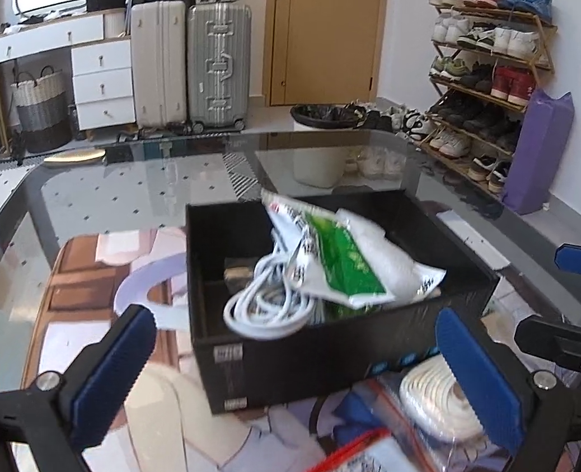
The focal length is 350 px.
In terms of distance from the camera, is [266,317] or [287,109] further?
[287,109]

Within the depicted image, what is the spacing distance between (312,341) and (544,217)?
1599 millimetres

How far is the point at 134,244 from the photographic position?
299mm

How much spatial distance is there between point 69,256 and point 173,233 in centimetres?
10.7

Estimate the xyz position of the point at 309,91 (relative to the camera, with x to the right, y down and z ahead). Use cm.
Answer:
(14.1, -106.5, 239.2)

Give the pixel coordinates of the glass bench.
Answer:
(19, 262)

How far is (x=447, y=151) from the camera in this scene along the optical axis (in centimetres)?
170.4

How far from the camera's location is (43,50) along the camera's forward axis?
1.253 m

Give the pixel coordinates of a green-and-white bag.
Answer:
(350,262)

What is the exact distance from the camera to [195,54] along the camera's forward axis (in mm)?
1563

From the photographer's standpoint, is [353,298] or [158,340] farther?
[158,340]

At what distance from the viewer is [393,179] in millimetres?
467

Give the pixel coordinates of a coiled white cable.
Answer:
[268, 303]

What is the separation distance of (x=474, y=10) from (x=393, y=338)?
66.58 inches

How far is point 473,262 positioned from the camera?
19.5 cm

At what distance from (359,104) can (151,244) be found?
2.249 m

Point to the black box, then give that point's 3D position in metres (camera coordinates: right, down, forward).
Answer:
(333, 340), at (0.020, 0.050, 0.157)

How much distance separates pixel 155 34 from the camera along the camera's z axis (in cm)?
142.9

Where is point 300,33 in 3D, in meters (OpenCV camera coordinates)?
(0.067, -1.406, 2.098)

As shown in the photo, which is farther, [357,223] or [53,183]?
[53,183]

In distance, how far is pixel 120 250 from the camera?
0.953ft
